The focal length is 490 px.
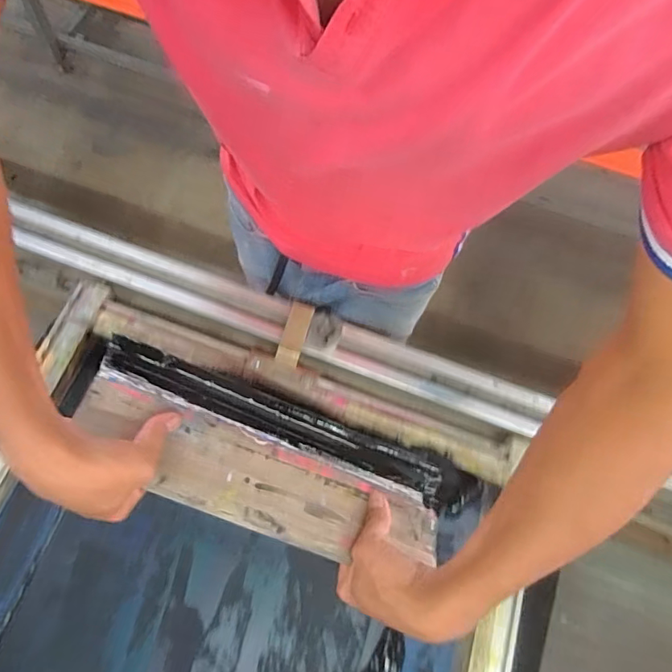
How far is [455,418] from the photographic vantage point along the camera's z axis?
0.594 metres

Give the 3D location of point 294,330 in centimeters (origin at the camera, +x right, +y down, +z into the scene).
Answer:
(-5.2, -0.7, 57.1)

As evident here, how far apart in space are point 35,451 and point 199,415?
0.157 metres

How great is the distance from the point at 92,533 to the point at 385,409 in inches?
13.42

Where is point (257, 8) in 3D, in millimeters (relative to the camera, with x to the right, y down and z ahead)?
(-38, -152, 222)

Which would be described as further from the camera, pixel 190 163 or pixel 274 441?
pixel 190 163

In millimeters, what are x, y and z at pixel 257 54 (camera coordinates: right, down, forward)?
(-43, -148, 253)

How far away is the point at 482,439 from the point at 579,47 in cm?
44.5

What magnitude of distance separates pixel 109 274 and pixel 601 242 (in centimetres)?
150.3

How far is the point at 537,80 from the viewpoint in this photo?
22.2cm

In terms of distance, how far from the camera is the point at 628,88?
0.219 metres

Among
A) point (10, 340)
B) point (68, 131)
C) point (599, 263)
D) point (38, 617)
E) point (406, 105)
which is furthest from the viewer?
point (599, 263)

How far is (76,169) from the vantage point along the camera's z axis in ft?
4.745

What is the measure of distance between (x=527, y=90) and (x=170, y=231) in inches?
56.09

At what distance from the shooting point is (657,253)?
0.264 meters

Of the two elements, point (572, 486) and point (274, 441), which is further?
point (274, 441)

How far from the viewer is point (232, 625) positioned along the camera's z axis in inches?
19.40

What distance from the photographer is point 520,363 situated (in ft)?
4.831

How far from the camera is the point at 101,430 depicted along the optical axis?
15.87 inches

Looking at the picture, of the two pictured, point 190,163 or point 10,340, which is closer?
point 10,340

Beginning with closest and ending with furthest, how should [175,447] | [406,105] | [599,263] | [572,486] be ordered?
[406,105] < [572,486] < [175,447] < [599,263]

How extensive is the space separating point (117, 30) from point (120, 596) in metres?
1.719

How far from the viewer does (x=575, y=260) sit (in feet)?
5.233
